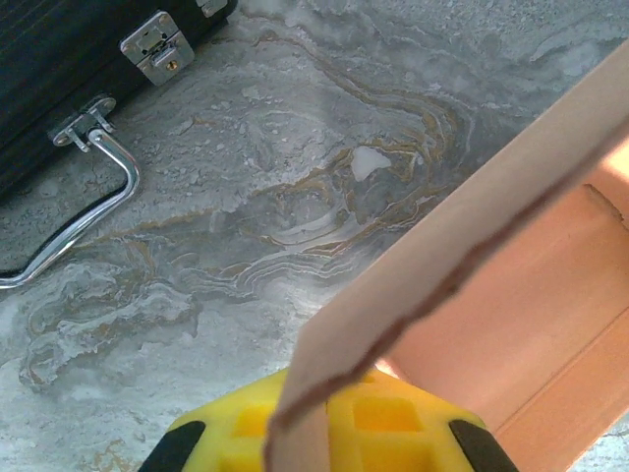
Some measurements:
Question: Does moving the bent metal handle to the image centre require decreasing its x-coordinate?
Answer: no

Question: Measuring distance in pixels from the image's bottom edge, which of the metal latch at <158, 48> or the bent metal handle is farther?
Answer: the metal latch

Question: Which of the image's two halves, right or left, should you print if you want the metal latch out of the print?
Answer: right

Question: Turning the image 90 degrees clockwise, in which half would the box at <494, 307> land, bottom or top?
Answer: bottom

